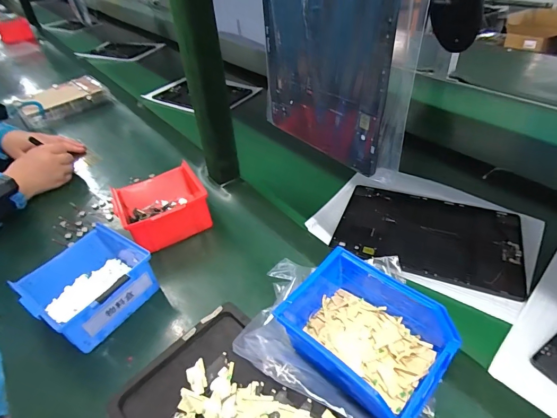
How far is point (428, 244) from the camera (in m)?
0.481
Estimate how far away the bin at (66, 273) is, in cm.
44.4
